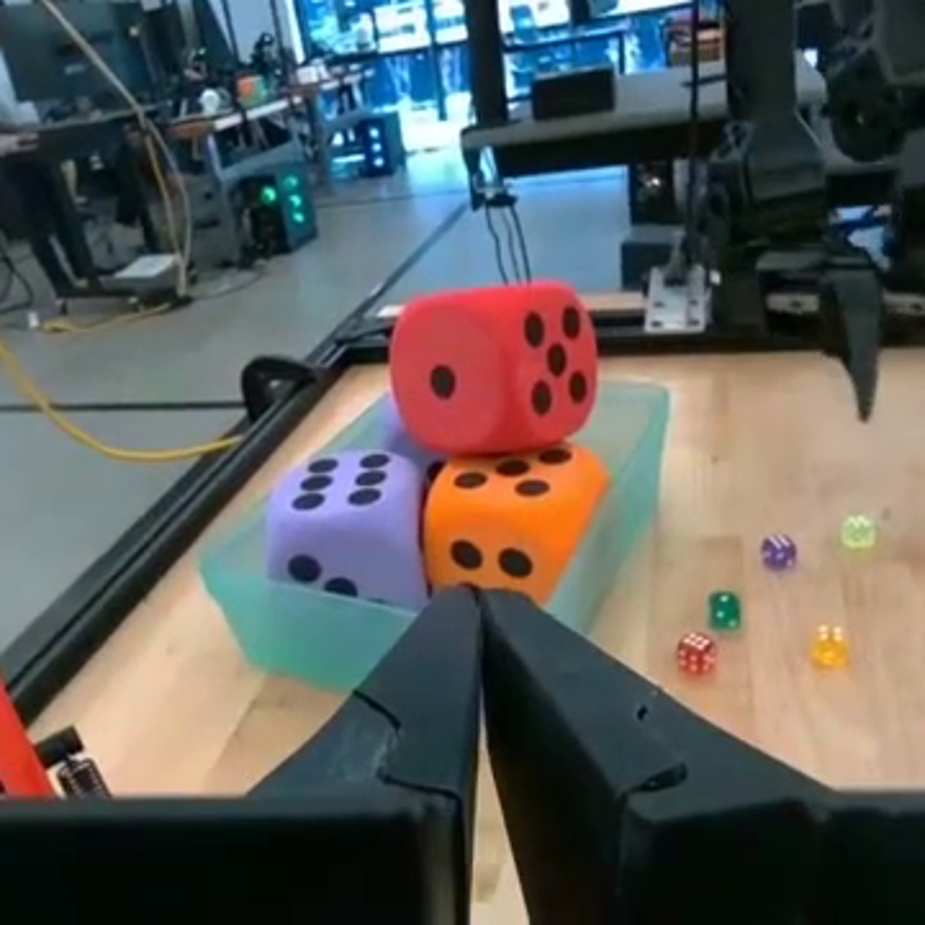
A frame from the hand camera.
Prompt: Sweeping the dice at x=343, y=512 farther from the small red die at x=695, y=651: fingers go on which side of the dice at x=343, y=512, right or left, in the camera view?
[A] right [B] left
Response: A

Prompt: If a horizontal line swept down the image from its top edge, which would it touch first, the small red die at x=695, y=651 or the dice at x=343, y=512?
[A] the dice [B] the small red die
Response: A

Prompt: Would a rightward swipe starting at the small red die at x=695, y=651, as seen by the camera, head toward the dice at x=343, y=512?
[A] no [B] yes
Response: A

